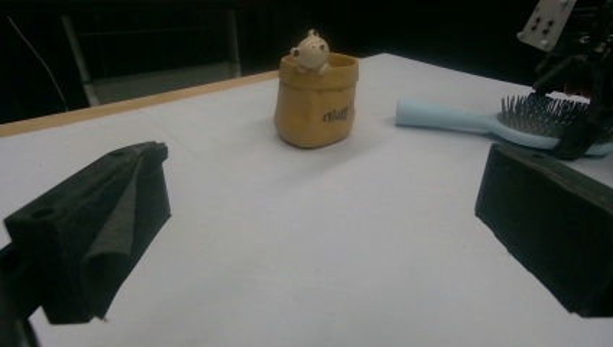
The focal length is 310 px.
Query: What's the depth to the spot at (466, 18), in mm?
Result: Around 682 mm.
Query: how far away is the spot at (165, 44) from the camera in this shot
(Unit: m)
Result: Around 1.552 m.
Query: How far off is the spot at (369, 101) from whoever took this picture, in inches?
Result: Around 16.8 in.
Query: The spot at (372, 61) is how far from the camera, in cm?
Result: Around 62.5 cm.
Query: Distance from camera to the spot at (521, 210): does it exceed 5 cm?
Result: Yes.
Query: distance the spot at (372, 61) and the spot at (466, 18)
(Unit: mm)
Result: Around 255 mm.
